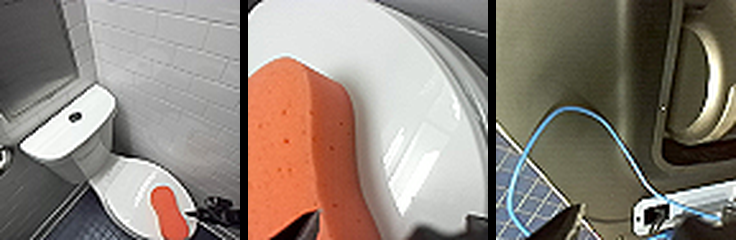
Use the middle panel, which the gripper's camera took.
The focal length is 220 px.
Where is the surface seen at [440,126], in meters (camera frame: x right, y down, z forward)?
(0.057, 0.005, 0.180)

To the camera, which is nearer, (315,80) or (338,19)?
(315,80)

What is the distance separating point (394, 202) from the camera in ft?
0.606

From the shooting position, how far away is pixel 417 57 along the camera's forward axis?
20.1cm

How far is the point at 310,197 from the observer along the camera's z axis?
0.489ft

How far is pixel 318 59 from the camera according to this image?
0.267 metres

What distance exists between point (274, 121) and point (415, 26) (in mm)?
175

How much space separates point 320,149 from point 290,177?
0.031 metres

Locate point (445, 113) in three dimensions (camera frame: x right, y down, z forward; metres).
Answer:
(0.061, -0.005, 0.179)

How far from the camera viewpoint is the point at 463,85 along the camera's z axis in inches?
7.81

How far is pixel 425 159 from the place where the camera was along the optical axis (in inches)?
7.09

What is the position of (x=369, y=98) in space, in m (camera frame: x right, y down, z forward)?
(0.001, -0.021, 0.219)

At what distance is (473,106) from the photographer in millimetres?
190

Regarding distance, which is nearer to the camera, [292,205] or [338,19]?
[292,205]

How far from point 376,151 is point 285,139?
8.1 cm

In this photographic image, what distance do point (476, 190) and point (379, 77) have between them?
4.89 inches

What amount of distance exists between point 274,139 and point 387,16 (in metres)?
0.160

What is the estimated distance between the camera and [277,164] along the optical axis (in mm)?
171

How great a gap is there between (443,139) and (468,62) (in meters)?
0.102

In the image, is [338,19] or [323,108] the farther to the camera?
[338,19]

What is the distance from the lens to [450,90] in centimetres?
18.1
